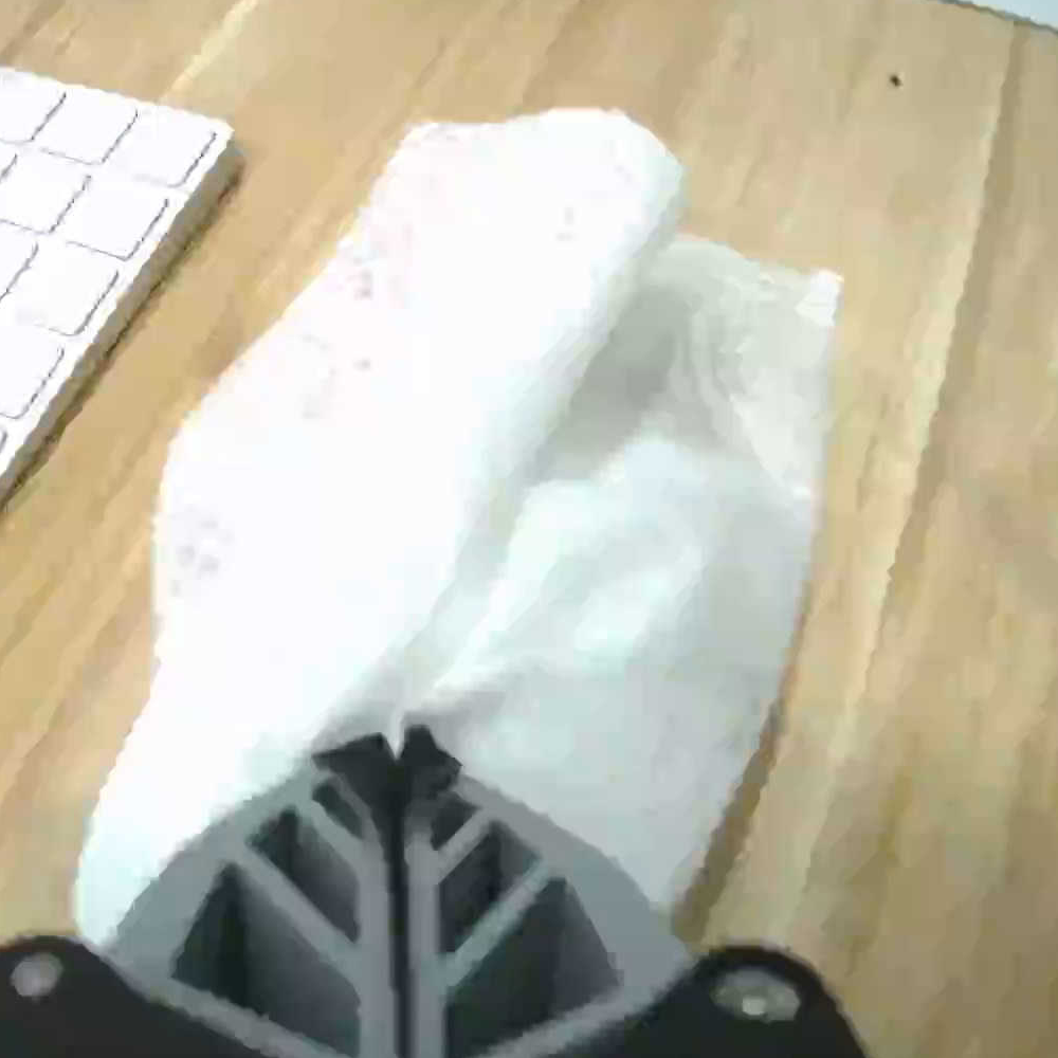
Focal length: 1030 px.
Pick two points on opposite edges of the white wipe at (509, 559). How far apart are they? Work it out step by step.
True size ≈ 9.7 cm
Edge pixels: (163, 485), (795, 621)
Apparent size = √((795 − 163)² + (621 − 485)²) = 646 px
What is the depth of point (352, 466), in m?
0.147
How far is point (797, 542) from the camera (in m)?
0.143
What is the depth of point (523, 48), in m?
0.221
